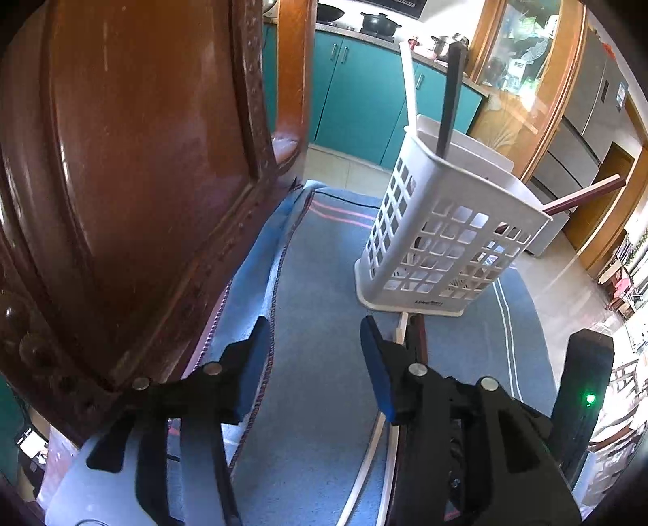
Determine whether point <288, 176> is positioned farther from the camera than point <416, 134>. (yes/no)
Yes
What's the z-distance of point <258, 125> from the camera?
Around 135mm
How far is point <439, 365> from where the picture was taken?
Around 202mm
